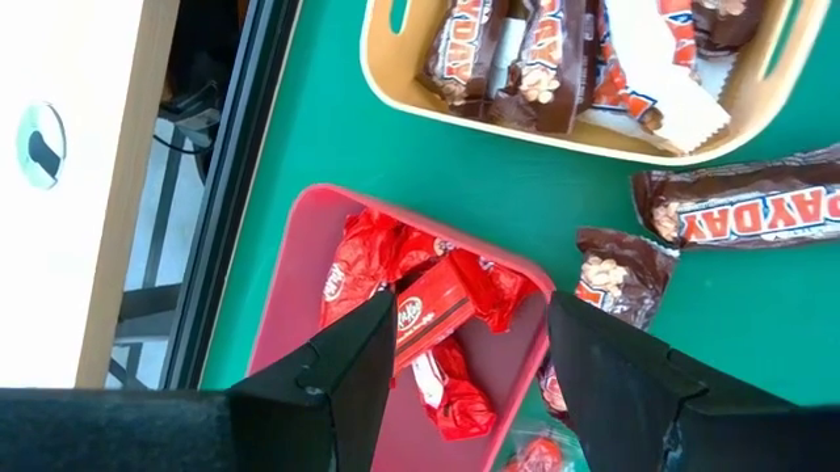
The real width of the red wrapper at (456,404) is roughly 2.8 cm.
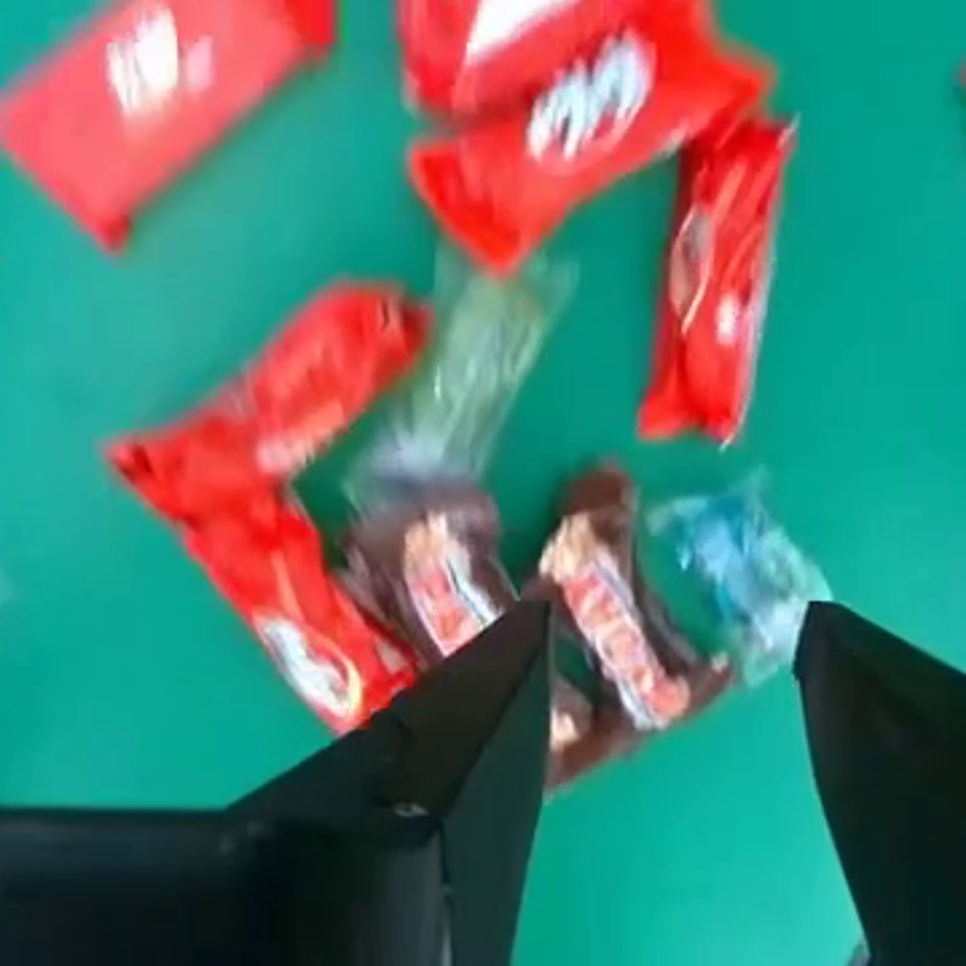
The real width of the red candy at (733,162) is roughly 3.0 cm.
